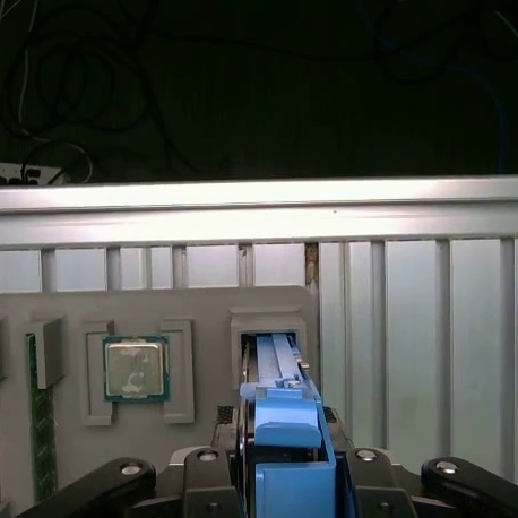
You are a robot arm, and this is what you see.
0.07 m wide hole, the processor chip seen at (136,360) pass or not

yes

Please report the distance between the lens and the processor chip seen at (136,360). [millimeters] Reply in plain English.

The range from the camera to the processor chip seen at (136,360) is 250 mm.

